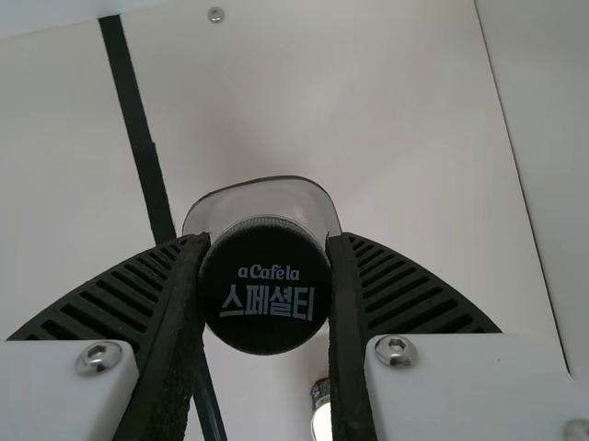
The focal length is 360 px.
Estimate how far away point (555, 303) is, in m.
0.31
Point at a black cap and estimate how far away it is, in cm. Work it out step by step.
Position in the image: (264, 288)
Opposite edges: (264, 216), (264, 354)
Apparent span = 354 − 216 = 138 px
Real span ≈ 3.9 cm
Distance = focal length × real span ÷ apparent span = 360 × 3.9 ÷ 138 = 10.2 cm
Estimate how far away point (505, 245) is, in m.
0.31
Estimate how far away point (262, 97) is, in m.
0.31
